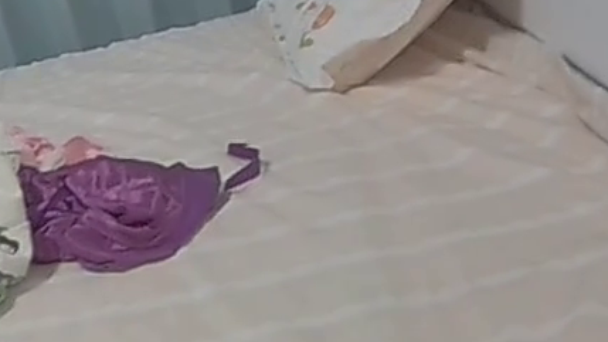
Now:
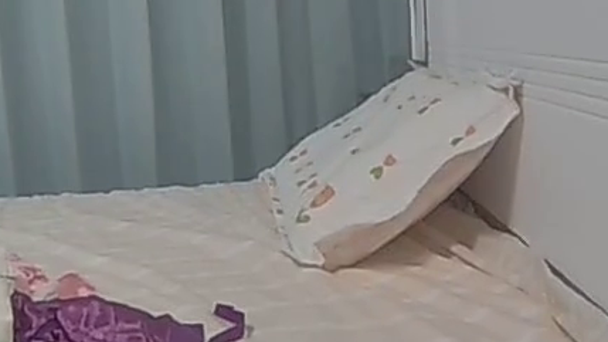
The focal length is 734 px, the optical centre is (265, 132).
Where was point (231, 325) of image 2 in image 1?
[247, 163]
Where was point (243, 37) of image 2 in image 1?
out of view
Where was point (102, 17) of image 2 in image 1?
out of view
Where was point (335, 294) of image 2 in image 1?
[349, 116]
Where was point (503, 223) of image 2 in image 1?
[514, 20]
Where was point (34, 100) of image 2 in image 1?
out of view
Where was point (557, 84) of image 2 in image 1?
out of view
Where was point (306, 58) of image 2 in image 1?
out of view
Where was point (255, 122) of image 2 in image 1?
out of view
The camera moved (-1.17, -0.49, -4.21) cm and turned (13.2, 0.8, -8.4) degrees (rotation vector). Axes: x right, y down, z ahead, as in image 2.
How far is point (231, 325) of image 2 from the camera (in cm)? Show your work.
Match in image 1: (247, 163)
Lens distortion: small
Without the rotation = (247, 163) rotated by (-13.2, -0.8, 8.4) degrees = (219, 333)
Disparity in x = 219 - 231 = -12 px
Pixels from centre = 219 - 265 = -46 px
Depth = (focal length * move right - pixels from centre * move ahead) / disparity = (734 * (-1.17) - (-46) * (-4.21)) / (-12) = (-858.78 - 193.66) / (-12) = -1052.44 / (-12) = 87.7 cm
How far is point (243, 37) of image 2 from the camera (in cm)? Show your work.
Match in image 1: out of view, so can't triangulate
Estimated depth: about 202.7 cm
